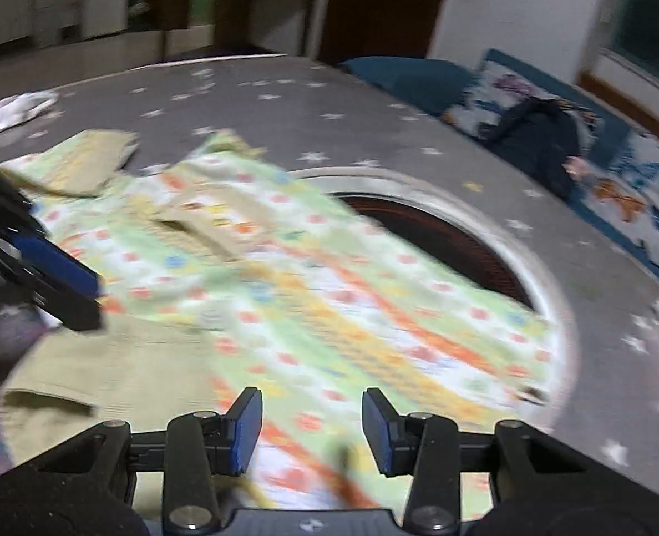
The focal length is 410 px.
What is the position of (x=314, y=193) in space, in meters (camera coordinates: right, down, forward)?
(-0.012, -0.060, 0.332)

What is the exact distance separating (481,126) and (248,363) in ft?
5.173

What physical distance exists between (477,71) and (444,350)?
1.823 meters

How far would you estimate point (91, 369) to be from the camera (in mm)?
177

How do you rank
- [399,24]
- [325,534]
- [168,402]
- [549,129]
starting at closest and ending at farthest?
[325,534], [168,402], [549,129], [399,24]

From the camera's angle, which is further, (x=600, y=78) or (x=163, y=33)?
(x=163, y=33)

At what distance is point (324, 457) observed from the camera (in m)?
0.179

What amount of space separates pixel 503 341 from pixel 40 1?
4.998 metres

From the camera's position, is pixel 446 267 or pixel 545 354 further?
pixel 446 267

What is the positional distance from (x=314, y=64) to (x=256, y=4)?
266.2cm

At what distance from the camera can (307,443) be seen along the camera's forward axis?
183mm

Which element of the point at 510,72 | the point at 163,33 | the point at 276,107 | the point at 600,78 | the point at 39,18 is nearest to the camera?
the point at 276,107

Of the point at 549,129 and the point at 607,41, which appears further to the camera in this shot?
the point at 607,41

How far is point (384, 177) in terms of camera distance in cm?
42.5

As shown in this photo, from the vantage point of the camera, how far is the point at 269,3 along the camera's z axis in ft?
8.689

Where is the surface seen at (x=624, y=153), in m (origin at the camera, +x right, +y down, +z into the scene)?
(1.207, -0.490, 1.329)

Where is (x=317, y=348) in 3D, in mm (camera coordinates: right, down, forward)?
(-7, 46, 237)

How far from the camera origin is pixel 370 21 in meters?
2.364

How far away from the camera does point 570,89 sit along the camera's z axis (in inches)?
58.30

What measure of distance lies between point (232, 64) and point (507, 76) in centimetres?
142.7

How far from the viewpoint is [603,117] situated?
1386 millimetres

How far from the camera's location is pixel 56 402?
0.528ft

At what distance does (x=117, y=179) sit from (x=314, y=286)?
8.08 inches
